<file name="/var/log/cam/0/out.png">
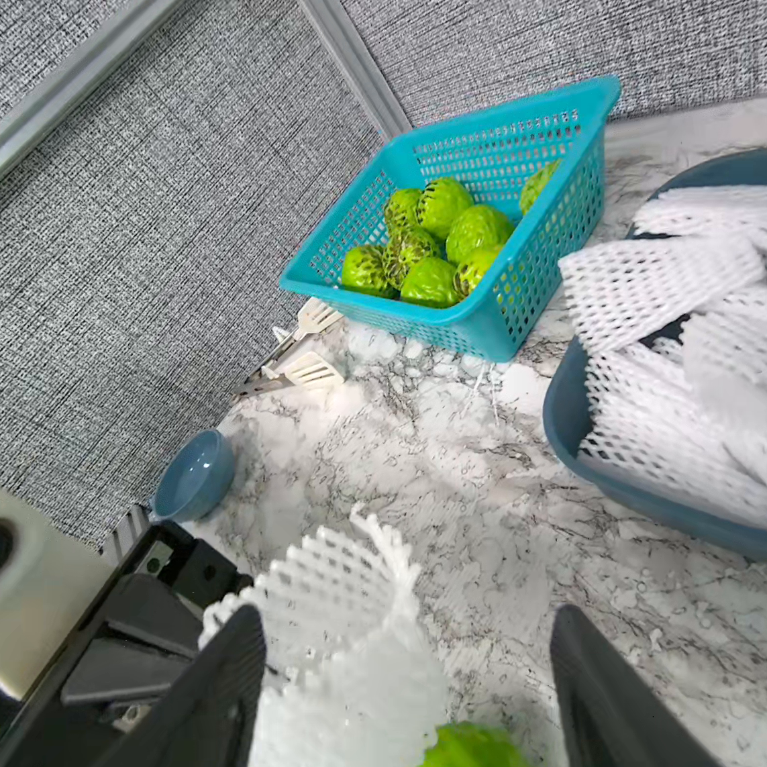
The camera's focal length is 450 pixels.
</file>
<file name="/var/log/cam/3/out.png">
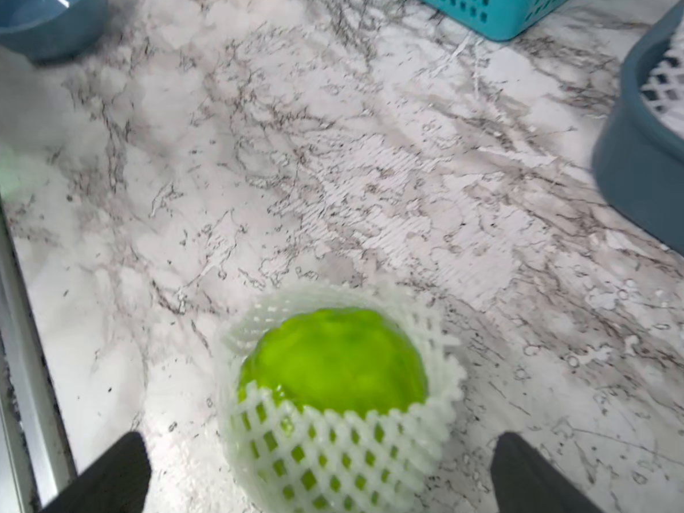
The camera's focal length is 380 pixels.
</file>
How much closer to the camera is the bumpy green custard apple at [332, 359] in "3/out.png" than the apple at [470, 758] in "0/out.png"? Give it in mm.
82
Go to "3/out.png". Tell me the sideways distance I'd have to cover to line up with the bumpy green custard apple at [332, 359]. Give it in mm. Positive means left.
-1
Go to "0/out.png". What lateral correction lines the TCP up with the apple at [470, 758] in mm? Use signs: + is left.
-26
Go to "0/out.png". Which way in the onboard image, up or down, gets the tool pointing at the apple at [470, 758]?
down
